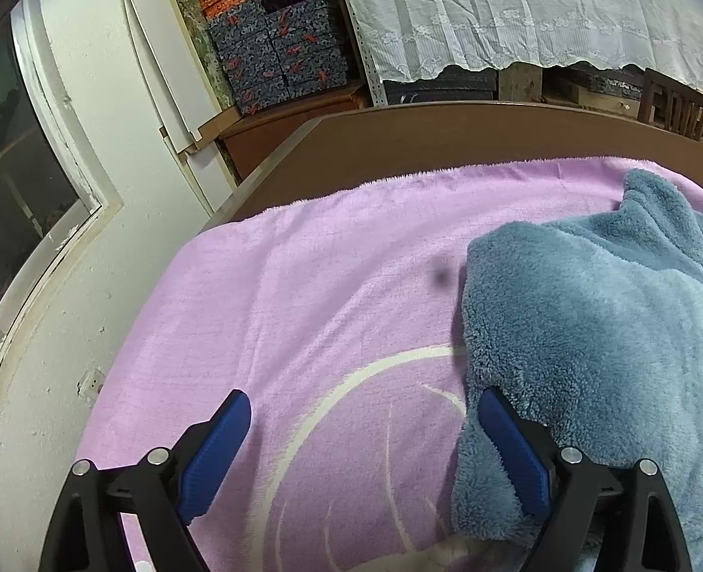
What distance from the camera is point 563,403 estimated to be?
0.08 meters

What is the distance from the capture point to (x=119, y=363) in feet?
0.63

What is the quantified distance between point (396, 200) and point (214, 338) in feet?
0.53

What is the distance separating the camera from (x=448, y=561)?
0.07 meters

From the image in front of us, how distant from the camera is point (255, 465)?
0.390 feet

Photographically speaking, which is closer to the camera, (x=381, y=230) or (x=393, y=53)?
(x=381, y=230)

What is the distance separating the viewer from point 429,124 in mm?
343

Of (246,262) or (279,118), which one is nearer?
(246,262)

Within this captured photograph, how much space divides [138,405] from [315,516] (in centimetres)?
14.2

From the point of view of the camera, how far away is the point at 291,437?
126mm

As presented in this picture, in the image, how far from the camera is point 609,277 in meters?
0.09

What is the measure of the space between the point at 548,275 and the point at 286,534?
15.0 centimetres

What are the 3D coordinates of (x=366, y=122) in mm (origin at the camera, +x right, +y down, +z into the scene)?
(20, -234, 398)

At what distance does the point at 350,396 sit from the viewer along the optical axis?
5.24 inches

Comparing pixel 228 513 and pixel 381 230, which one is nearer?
pixel 228 513

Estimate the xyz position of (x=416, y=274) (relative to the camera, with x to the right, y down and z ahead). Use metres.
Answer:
(0.036, -0.007, 0.171)

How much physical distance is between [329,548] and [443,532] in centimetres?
4.4

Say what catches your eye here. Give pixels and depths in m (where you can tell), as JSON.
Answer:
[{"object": "brown wooden table", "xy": [414, 132], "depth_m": 0.332}, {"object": "white lace cloth", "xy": [541, 17]}]
